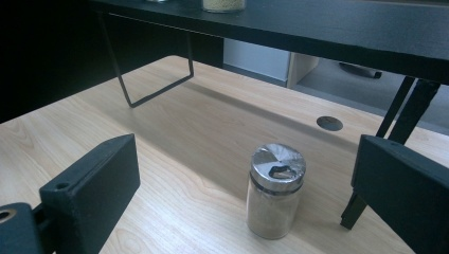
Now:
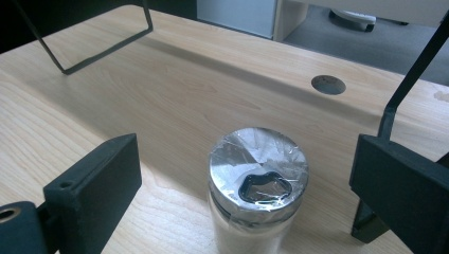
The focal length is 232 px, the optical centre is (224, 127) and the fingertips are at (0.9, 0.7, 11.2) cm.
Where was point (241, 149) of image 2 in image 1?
[269, 154]
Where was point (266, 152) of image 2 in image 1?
[282, 156]
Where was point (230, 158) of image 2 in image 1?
[263, 158]
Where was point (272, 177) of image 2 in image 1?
[286, 168]
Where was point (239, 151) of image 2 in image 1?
[268, 155]
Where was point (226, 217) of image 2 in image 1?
[260, 190]
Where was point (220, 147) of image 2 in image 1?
[256, 151]
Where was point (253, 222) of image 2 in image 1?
[275, 191]
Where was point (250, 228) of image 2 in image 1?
[274, 195]
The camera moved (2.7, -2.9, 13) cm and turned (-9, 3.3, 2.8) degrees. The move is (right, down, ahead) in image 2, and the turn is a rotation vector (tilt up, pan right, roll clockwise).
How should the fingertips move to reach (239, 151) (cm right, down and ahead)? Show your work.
Match in image 1: (268, 155)
Lens distortion: small
Without the rotation = (268, 155) rotated by (9, -3.3, -2.8) degrees = (254, 117)
Disparity in y = 117 - 151 = -34 px
Pixels from centre = 117 - 127 = -10 px
Depth = (focal length · move down - pixels from centre · move ahead) / disparity = (232 · (-2.9) - (-10) · 13) / (-34) = (-672.8 - (-130)) / (-34) = -542.8 / (-34) = 16.0 cm
Right of the camera = (x - centre x) · depth / focal length = (239 - 224) · 16.0 / 232 = 1.0 cm
Down from the camera = (y - centre y) · depth / focal length = (151 - 127) · 16.0 / 232 = 1.7 cm
From the fingertips = (right, down, depth) - fingertips = (1.0, 1.7, 16.0) - (0.9, 0.7, 11.2) = (0.1, 1.0, 4.8) cm
Between the fingers? no
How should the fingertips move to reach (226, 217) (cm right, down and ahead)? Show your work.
Match in image 1: (260, 190)
Lens distortion: small
Without the rotation = (260, 190) rotated by (9, -3.3, -2.8) degrees = (248, 150)
Disparity in y = 150 - 217 = -67 px
Pixels from centre = 150 - 127 = 23 px
Depth = (focal length · move down - pixels from centre · move ahead) / disparity = (232 · (-2.9) - 23 · 13) / (-67) = (-672.8 - 299) / (-67) = -971.8 / (-67) = 14.5 cm
Right of the camera = (x - centre x) · depth / focal length = (226 - 224) · 14.5 / 232 = 0.1 cm
Down from the camera = (y - centre y) · depth / focal length = (217 - 127) · 14.5 / 232 = 5.6 cm
From the fingertips = (right, down, depth) - fingertips = (0.1, 5.6, 14.5) - (0.9, 0.7, 11.2) = (-0.8, 4.9, 3.3) cm
Between the fingers? no
